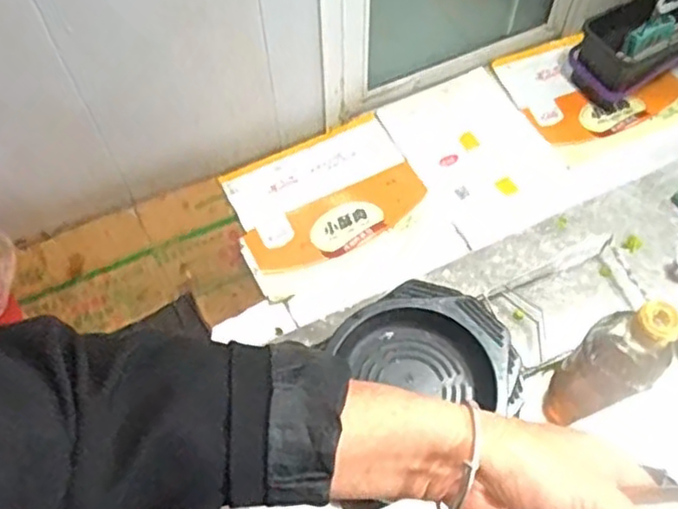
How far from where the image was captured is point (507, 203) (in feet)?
5.485

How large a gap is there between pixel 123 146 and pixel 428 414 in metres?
1.451

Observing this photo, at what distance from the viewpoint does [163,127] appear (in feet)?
5.376

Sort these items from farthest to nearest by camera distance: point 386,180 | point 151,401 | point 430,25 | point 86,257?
point 430,25 → point 386,180 → point 86,257 → point 151,401

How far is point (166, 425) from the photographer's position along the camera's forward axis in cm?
34.7

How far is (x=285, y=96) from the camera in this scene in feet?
5.354

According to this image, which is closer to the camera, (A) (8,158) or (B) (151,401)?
(B) (151,401)

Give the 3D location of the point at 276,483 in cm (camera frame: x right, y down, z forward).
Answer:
(-3.3, 11.9, 35.9)

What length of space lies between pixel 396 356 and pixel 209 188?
1164mm

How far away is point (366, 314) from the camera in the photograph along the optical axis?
2.180 feet

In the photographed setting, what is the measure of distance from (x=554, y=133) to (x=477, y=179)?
244 mm

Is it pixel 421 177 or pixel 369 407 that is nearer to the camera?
pixel 369 407

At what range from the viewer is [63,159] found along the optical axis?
1649 mm

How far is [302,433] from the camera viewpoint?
358 mm

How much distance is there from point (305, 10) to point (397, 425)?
4.073 ft

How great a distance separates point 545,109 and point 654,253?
1.129m

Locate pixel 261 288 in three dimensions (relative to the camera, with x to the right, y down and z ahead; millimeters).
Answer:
(-178, 77, 1574)

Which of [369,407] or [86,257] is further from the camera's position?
[86,257]

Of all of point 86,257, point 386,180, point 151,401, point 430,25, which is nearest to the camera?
point 151,401

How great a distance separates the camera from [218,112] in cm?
163.6

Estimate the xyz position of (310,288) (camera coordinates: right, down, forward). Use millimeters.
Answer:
(-65, 78, 1593)

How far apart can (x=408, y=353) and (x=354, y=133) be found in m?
1.193

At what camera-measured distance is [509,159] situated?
173.1 centimetres
